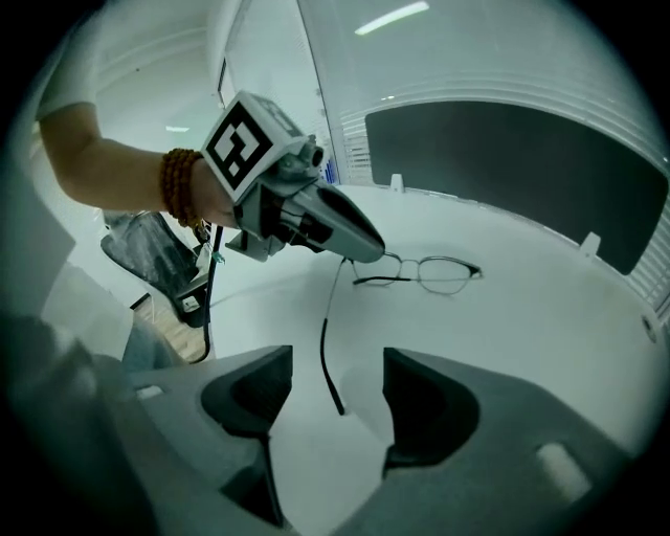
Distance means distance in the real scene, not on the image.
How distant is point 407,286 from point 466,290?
0.253 ft

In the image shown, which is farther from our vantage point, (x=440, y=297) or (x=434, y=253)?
(x=434, y=253)

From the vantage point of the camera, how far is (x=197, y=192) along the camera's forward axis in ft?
0.416

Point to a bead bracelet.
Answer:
(179, 183)

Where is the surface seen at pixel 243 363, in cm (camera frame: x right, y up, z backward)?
(-4.1, -4.3, -5.7)

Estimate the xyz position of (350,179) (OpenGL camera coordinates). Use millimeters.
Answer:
(58, 380, -637)

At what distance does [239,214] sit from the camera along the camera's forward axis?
129mm

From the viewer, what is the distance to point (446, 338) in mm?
133

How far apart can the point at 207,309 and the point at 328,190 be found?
281mm

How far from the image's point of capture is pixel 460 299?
160 millimetres

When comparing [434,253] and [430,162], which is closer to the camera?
[434,253]

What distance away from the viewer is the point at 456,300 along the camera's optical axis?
16.0cm

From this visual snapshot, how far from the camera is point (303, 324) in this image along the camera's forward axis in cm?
18.1

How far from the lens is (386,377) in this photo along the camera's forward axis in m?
0.077

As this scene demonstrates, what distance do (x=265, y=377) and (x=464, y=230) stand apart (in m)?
0.361

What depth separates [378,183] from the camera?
0.521 metres

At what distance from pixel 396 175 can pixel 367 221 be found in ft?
1.269

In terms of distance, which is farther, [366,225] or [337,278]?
[337,278]
